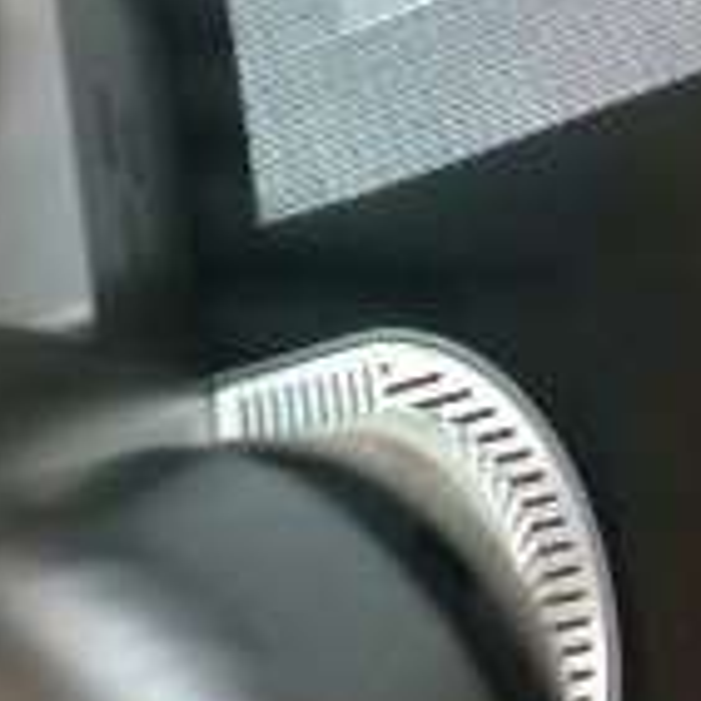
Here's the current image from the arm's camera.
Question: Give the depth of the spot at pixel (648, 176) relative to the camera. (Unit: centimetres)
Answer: 44.0 centimetres, roughly.

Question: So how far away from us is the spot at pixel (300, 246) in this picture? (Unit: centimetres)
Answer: Its depth is about 45.5 centimetres.

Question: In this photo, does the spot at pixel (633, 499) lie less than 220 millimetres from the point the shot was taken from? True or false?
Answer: False

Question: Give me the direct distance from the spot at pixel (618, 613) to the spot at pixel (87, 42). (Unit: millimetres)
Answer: Roughly 226 millimetres.

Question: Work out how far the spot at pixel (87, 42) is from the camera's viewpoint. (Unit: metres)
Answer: Approximately 0.357 metres.

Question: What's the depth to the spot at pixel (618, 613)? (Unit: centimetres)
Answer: Depth: 43.8 centimetres.

